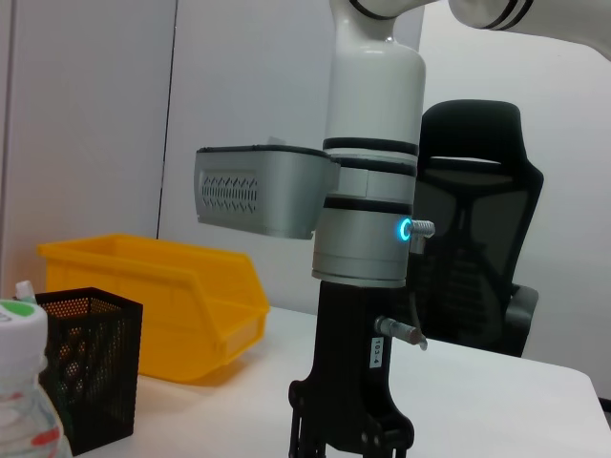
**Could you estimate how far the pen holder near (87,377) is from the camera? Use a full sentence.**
From the lens, the pen holder near (87,377) is about 0.443 metres away.

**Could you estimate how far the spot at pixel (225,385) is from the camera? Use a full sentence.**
From the lens, the spot at pixel (225,385) is about 0.606 metres away.

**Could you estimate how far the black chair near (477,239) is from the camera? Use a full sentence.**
From the lens, the black chair near (477,239) is about 1.878 metres away.

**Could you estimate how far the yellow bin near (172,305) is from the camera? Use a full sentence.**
From the lens, the yellow bin near (172,305) is about 0.579 metres away.

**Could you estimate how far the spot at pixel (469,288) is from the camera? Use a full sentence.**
From the lens, the spot at pixel (469,288) is about 1.855 metres away.

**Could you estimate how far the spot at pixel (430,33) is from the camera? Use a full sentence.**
From the lens, the spot at pixel (430,33) is about 2.516 metres away.

